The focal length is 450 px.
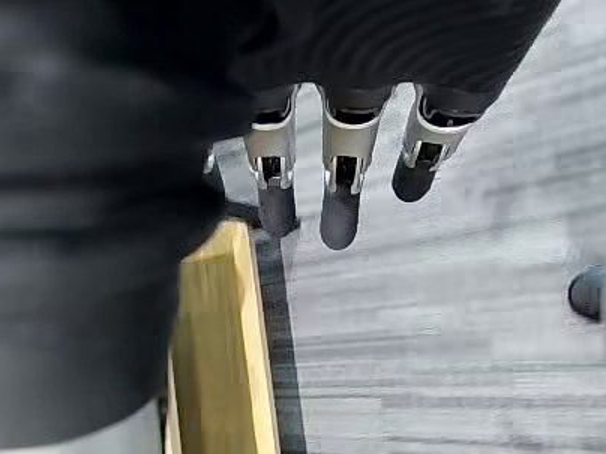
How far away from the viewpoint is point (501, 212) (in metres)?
0.546

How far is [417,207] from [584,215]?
19.1 cm

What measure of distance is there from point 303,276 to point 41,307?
65.6cm

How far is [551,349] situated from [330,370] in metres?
0.299

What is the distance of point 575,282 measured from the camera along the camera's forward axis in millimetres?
494

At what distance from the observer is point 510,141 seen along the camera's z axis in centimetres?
54.5

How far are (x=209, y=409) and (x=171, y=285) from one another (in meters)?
0.660

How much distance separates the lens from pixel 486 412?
1.775 feet

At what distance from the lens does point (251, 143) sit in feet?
0.413

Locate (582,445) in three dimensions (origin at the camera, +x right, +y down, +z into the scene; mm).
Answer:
(312, 245, 484)

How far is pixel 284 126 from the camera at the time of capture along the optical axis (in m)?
0.120

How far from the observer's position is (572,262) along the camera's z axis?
0.502 m

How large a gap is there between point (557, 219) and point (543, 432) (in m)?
0.247

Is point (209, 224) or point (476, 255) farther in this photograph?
point (476, 255)

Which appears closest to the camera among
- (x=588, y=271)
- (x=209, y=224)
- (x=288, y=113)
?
(x=209, y=224)

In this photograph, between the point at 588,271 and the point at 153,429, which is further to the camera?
the point at 588,271

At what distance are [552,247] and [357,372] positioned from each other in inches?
12.04

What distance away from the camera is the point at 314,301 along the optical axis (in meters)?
0.685

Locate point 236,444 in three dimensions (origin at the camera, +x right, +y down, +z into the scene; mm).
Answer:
(-95, 310, 623)

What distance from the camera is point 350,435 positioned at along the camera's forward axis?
2.100 ft

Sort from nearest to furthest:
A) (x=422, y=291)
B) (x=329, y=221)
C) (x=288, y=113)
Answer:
1. (x=288, y=113)
2. (x=329, y=221)
3. (x=422, y=291)

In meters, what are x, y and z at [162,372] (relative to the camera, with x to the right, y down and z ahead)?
(-0.020, 0.021, 0.063)

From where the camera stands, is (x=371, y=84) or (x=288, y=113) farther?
(x=288, y=113)
